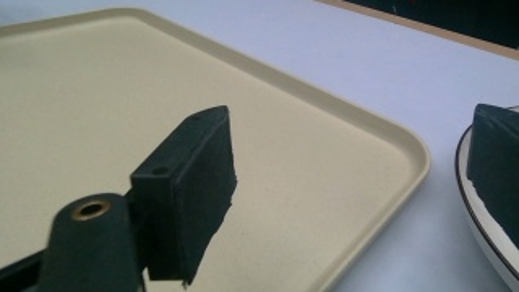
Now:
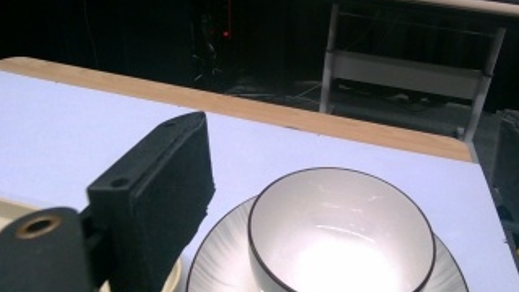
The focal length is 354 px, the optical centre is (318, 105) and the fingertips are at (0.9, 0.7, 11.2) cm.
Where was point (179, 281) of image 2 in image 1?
[428, 172]
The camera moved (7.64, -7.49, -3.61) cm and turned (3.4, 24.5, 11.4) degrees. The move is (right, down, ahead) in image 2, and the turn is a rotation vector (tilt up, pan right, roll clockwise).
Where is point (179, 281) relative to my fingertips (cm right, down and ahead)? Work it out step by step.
In image 1: (428, 172)
Lens distortion: small
Without the rotation = (428, 172) rotated by (-3.4, -24.5, -11.4) degrees = (287, 183)
Disparity in x = 287 - 179 = 108 px
Pixels from centre = 287 - 318 = -31 px
Depth = (focal length · move right - pixels from centre · move ahead) / disparity = (354 · 7.64 - (-31) · (-3.61)) / 108 = (2704.56 - 111.91) / 108 = 2592.65 / 108 = 24.0 cm
Right of the camera ≈ -9.6 cm
Down from the camera ≈ 12.1 cm
Offset = (right, down, depth) - fingertips = (-9.6, 12.1, 24.0) - (0.9, 0.7, 11.2) = (-10.5, 11.4, 12.8) cm
Would closing now pinch that exact spot? no
